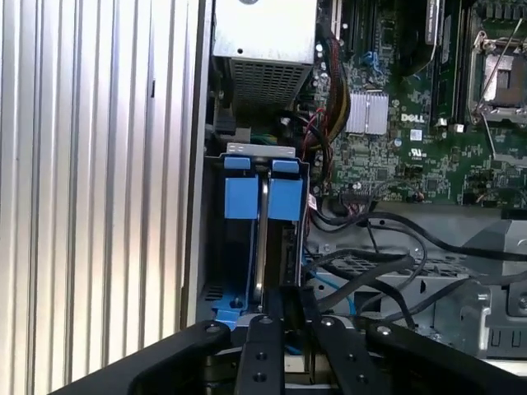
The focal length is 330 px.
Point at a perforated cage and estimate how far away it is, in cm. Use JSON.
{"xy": [264, 84], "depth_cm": 24.2}
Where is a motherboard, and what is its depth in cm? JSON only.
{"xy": [450, 98], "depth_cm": 32.9}
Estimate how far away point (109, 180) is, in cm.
35.4
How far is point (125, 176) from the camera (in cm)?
35.6
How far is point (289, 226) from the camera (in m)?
0.217
